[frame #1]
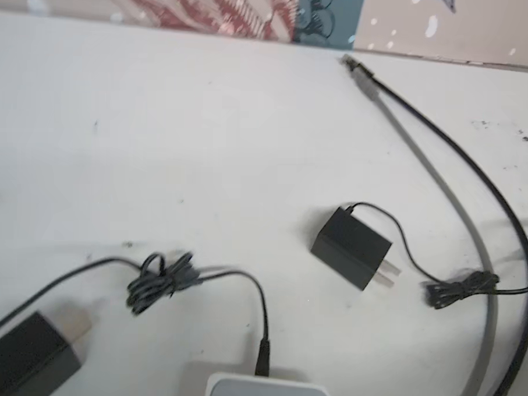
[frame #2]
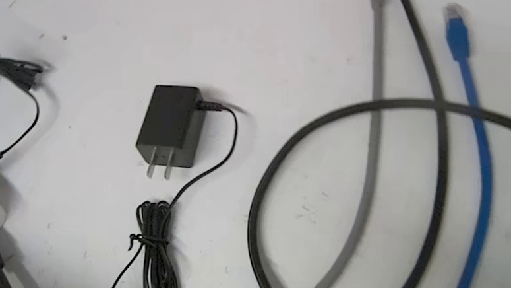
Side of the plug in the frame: left.
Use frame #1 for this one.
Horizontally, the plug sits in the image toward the right.
